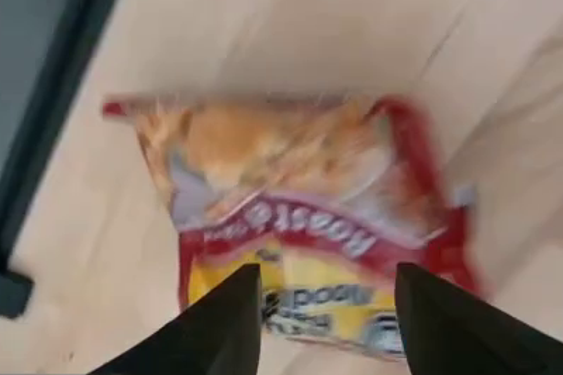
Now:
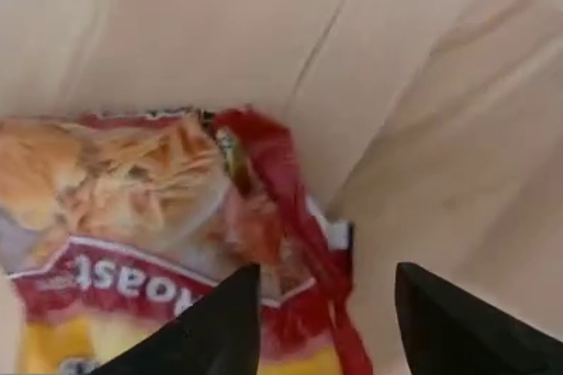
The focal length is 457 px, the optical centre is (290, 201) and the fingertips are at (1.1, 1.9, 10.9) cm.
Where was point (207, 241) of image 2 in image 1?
[378, 196]
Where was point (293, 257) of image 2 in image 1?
[426, 211]
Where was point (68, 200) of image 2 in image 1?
[271, 164]
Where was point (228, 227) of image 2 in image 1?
[392, 186]
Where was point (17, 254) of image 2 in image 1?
[196, 206]
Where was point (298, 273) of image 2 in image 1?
[431, 223]
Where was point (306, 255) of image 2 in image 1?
[435, 210]
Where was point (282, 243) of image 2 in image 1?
[419, 200]
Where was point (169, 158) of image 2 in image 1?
[347, 133]
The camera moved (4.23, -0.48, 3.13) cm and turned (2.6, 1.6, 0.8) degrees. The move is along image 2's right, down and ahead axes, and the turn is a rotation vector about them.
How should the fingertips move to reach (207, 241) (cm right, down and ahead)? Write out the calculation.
Match in image 1: (378, 196)
Lens distortion: small
Corrected for the turn = (378, 196) rotated by (-2.6, -1.6, -0.8) degrees = (365, 216)
Disparity in x = 365 - 207 = 158 px
Pixels from centre = 365 - 290 = 75 px
Depth = (focal length * move right - pixels from centre * move ahead) / disparity = (457 * 4.23 - 75 * 3.13) / 158 = (1933.11 - 234.75) / 158 = 1698.36 / 158 = 10.7 cm
Right of the camera = (x - centre x) * depth / focal length = (207 - 290) * 10.7 / 457 = -1.9 cm
Down from the camera = (y - centre y) * depth / focal length = (241 - 201) * 10.7 / 457 = 0.9 cm
From the fingertips = (right, down, depth) - fingertips = (-1.9, 0.9, 10.7) - (1.1, 1.9, 10.9) = (-3.0, -1.0, -0.2) cm
Between the fingers? maybe
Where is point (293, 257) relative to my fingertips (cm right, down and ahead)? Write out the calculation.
Match in image 1: (426, 211)
Lens distortion: small
Corrected for the turn = (426, 211) rotated by (-2.6, -1.6, -0.8) degrees = (413, 230)
Disparity in x = 413 - 293 = 120 px
Pixels from centre = 413 - 290 = 123 px
Depth = (focal length * move right - pixels from centre * move ahead) / disparity = (457 * 4.23 - 123 * 3.13) / 120 = (1933.11 - 384.99) / 120 = 1548.12 / 120 = 12.9 cm
Right of the camera = (x - centre x) * depth / focal length = (293 - 290) * 12.9 / 457 = 0.1 cm
Down from the camera = (y - centre y) * depth / focal length = (257 - 201) * 12.9 / 457 = 1.6 cm
From the fingertips = (right, down, depth) - fingertips = (0.1, 1.6, 12.9) - (1.1, 1.9, 10.9) = (-1.0, -0.3, 2.0) cm
Between the fingers? no
